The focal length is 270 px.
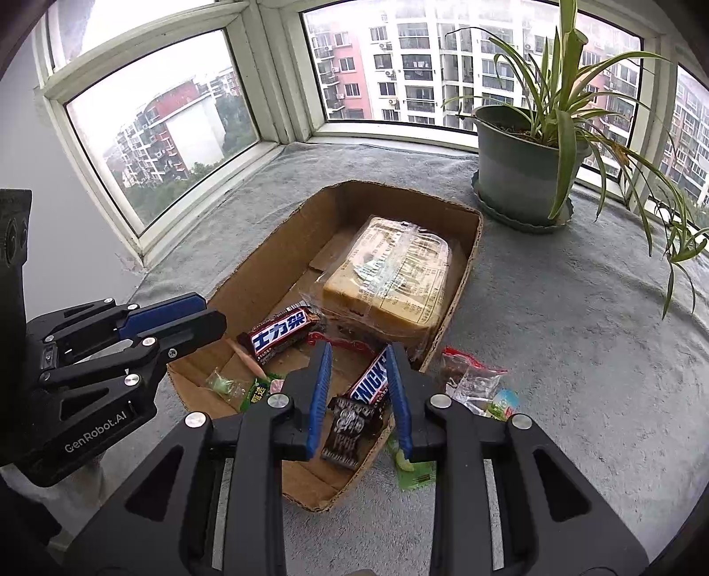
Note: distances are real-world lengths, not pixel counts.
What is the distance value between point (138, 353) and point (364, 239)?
0.173 meters

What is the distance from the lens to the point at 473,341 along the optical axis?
21.0 cm

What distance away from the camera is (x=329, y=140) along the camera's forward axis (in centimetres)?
52.3

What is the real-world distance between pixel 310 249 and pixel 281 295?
0.189ft

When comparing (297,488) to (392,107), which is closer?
(297,488)

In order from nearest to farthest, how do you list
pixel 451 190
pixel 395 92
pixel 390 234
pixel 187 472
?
1. pixel 187 472
2. pixel 390 234
3. pixel 451 190
4. pixel 395 92

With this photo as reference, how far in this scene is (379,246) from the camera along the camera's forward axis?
20.7 centimetres

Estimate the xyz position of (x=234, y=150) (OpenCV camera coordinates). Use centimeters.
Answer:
(-26.0, -27.7, 49.6)

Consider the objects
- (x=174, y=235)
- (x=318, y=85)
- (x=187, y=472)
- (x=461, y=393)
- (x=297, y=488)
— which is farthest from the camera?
(x=318, y=85)

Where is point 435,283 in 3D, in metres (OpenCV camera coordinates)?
(0.055, 0.002, 0.184)

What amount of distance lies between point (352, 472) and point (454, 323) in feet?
0.482

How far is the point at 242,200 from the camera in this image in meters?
0.425

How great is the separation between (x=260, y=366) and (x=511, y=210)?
12.02 inches

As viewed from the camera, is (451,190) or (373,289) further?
(451,190)

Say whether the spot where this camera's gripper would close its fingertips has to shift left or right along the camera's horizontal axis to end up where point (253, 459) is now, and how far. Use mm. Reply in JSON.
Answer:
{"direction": "left", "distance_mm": 26}

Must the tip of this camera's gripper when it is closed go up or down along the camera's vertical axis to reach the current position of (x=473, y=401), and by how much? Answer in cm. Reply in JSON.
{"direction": "down", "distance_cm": 4.3}

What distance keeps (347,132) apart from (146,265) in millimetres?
462

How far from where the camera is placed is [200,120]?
401 millimetres

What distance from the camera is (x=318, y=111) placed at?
0.520 m

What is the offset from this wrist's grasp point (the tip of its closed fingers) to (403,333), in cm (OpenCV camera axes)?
(3.0, -0.2, 4.4)

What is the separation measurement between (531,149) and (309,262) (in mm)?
257

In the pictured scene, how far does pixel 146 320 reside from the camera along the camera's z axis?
0.120m

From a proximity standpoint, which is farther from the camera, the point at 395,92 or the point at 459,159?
the point at 395,92

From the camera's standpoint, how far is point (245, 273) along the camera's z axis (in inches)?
8.87

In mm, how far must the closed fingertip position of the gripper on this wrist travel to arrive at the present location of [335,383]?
85

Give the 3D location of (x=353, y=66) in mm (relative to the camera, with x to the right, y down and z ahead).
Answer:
(-4, -423, 420)

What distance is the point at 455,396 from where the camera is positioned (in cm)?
16.0
